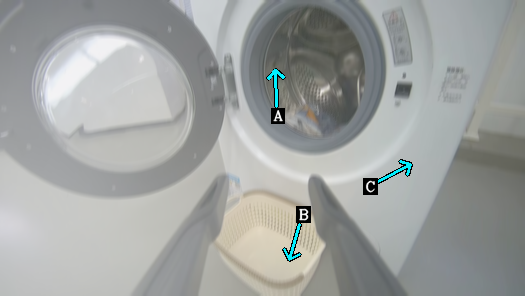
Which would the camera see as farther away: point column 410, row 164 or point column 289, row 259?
Point column 289, row 259.
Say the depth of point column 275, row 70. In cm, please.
66.3 cm.
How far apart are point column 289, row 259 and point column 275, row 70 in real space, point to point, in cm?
56.7 cm.
